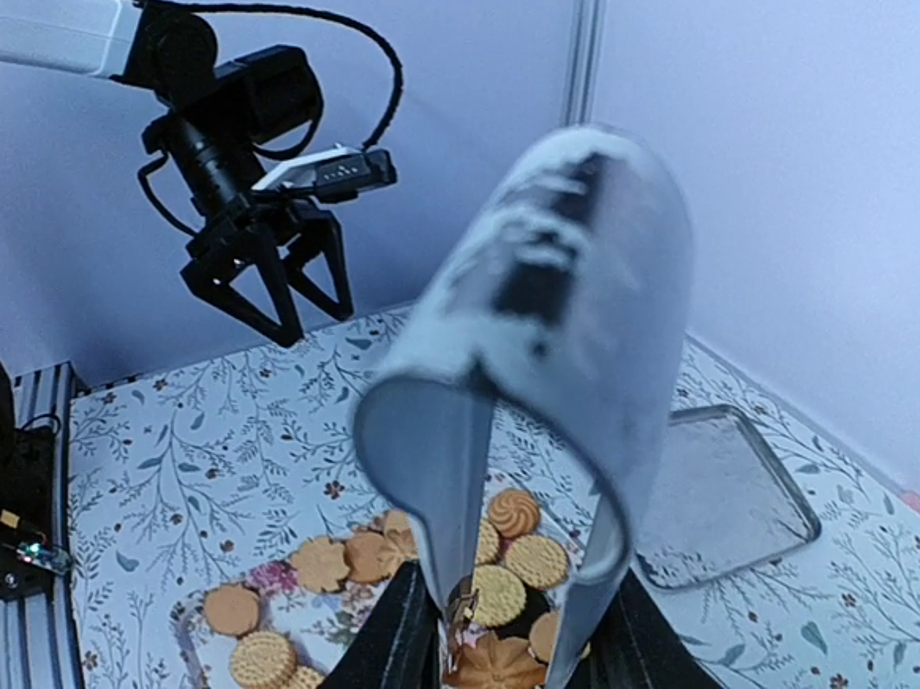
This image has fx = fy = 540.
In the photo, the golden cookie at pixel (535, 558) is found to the right of the gripper.
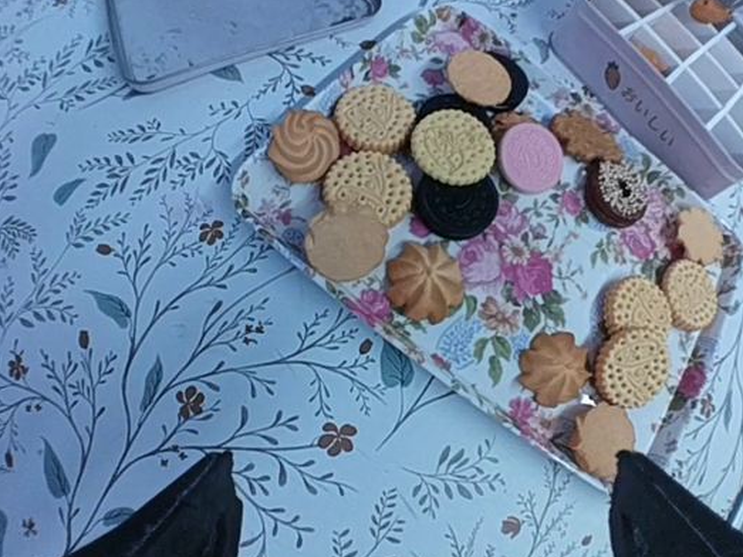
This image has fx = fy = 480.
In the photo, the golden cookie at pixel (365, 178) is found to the left of the gripper.
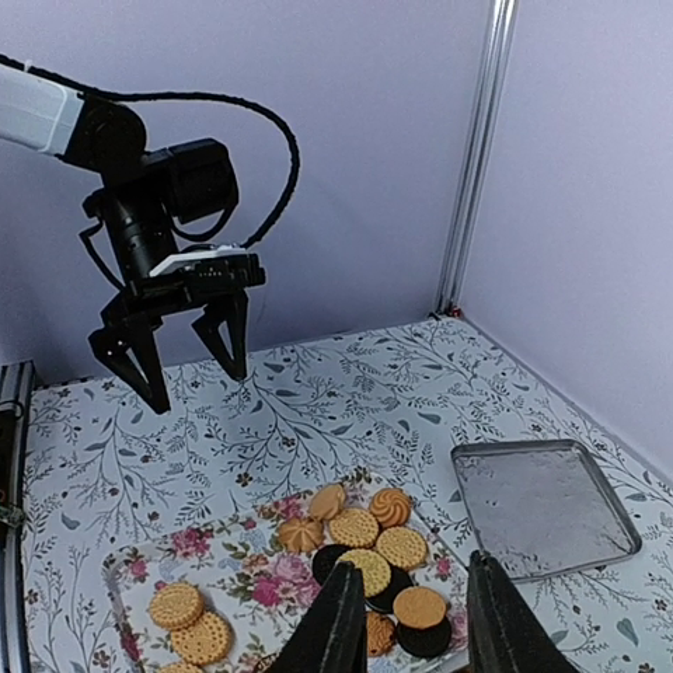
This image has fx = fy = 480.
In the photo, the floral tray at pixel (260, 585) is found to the left of the gripper.
